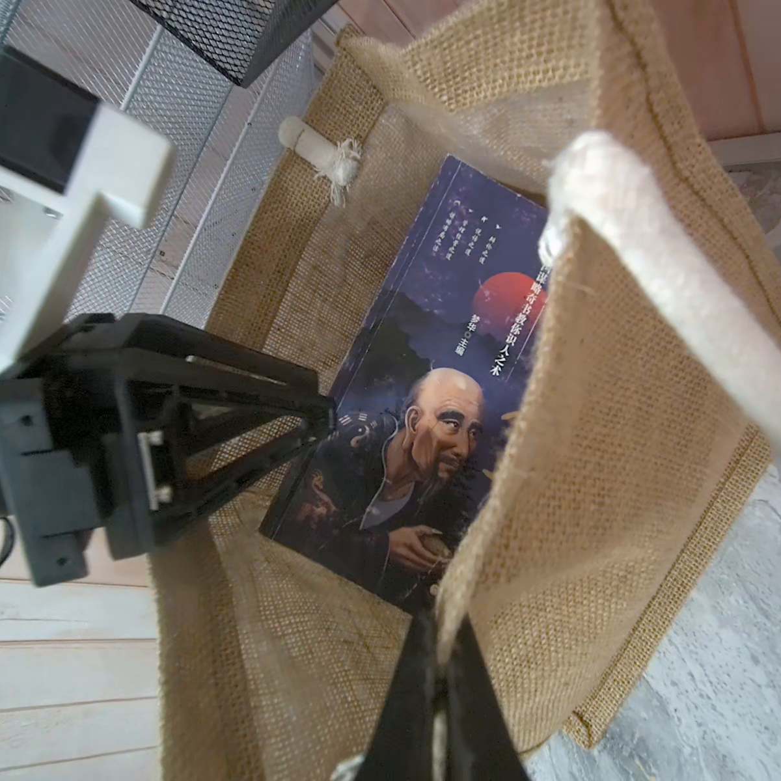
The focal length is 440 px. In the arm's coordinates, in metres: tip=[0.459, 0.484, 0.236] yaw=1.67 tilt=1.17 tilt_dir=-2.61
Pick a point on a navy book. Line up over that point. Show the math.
Navy book: at (379, 502)
Spot straight below the gripper: (733, 650)
Error right in the image ≈ -0.090 m
Error up in the image ≈ 0.055 m
Image right, in the arm's axes = (cos(yaw), sin(yaw)) = (cos(1.67), sin(1.67)) = (-0.099, 0.995)
Image up, in the arm's axes = (-sin(yaw), cos(yaw)) = (-0.995, -0.099)
Move = error right · image right + error up · image up = -0.090 · (-0.099, 0.995) + 0.055 · (-0.995, -0.099) = (-0.046, -0.095) m
Target = tip + move = (0.459, 0.484) + (-0.046, -0.095) = (0.413, 0.389) m
Length of the move = √((-0.046)² + (-0.095)²) = 0.106 m
Lined up before moving (within 0.02 m)? 0.106 ≥ 0.02, so no
